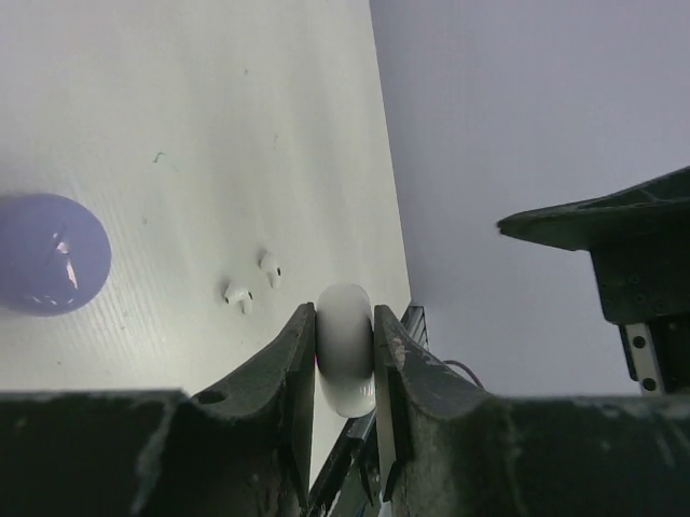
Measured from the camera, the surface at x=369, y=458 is 49.8cm away.
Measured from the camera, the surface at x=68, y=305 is 16.8cm away.
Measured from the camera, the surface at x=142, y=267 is 22.4cm away.
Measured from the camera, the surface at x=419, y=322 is 78.5cm away.
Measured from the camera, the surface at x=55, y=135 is 18.4cm away.
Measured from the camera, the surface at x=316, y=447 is 39.5cm away.
